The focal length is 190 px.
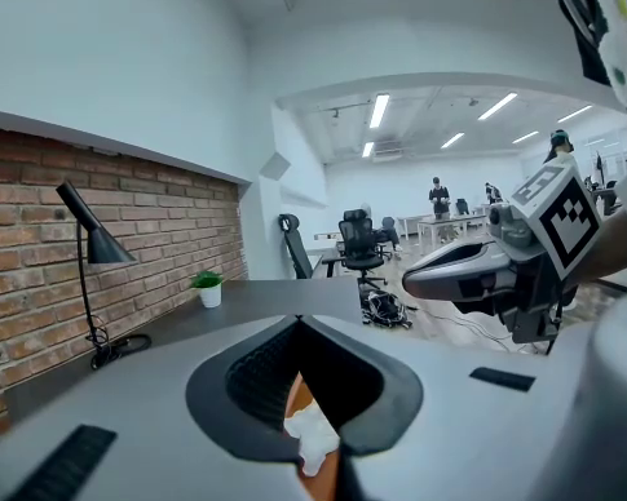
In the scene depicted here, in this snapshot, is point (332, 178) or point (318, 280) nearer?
point (318, 280)

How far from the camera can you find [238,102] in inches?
44.70

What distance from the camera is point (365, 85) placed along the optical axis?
125.8cm

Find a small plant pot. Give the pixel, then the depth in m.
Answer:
(210, 292), 0.793 m

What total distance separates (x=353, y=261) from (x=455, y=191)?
470.6 centimetres

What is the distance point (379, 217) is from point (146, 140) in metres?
5.48

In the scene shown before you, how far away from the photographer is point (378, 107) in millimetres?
2770

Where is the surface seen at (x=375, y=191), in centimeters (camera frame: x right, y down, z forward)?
(179.1, -164.4, 524.3)

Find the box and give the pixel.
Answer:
(325, 484)

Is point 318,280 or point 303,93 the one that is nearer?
point 318,280

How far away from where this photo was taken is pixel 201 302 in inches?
33.94

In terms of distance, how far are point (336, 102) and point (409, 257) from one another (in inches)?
139.79

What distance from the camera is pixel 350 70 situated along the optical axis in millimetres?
1149

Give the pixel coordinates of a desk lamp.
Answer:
(100, 242)

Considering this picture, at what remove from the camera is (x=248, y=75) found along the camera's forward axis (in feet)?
4.13

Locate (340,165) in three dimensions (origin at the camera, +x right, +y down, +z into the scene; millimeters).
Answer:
(813, -2441, 5252)

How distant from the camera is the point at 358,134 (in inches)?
176.06

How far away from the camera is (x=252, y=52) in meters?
1.20

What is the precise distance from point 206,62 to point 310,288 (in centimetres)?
146.3

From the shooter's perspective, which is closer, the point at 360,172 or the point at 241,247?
the point at 241,247
